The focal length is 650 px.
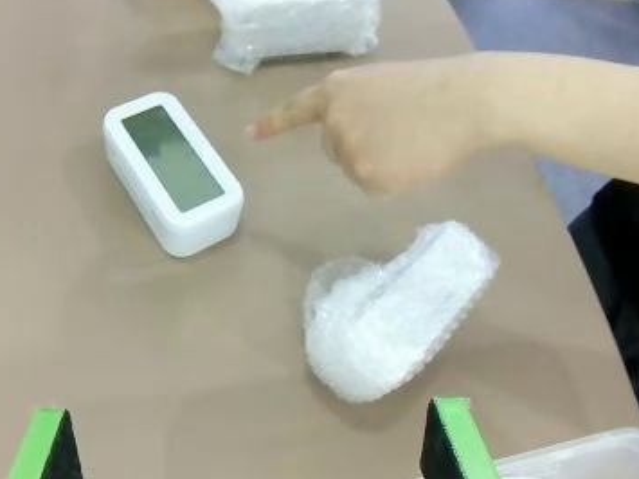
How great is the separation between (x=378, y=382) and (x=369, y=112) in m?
0.170

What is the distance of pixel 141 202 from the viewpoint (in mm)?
509

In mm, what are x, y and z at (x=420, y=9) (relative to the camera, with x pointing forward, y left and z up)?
(751, -125, 273)

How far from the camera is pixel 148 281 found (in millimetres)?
504

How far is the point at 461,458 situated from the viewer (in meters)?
0.117

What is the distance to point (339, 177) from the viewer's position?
59.3 centimetres

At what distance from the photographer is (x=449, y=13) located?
75.9 centimetres

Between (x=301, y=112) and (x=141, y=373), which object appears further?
(x=141, y=373)

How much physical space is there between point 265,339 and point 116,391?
12.0cm

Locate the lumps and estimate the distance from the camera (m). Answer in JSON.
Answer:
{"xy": [292, 18], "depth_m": 0.612}

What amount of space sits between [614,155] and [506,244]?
247 mm

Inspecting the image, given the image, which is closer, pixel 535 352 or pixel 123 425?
pixel 123 425

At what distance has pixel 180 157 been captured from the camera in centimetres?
51.6

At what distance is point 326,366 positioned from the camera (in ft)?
1.439

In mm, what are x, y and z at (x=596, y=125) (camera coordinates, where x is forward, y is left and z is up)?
(345, -157, 63)

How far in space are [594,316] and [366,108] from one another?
0.327 meters

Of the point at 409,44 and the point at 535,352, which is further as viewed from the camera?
the point at 409,44

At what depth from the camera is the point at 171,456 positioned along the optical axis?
0.437m

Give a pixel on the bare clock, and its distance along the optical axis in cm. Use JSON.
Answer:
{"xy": [175, 170], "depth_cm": 50.8}
